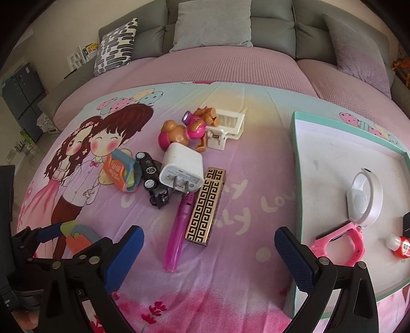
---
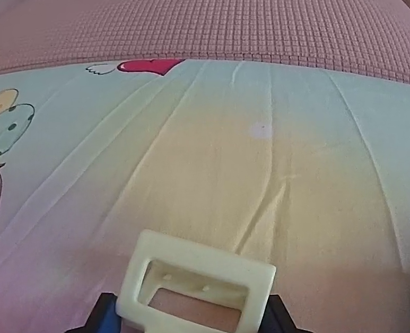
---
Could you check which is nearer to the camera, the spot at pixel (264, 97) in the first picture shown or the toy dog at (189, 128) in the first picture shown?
Should be the toy dog at (189, 128) in the first picture shown.

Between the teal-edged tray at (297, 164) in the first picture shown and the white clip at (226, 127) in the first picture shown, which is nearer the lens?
The teal-edged tray is closer.

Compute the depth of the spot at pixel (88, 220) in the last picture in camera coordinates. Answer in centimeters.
Somewhere near 15.5 cm.

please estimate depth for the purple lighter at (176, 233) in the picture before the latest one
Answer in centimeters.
Roughly 13.4 cm from the viewpoint.

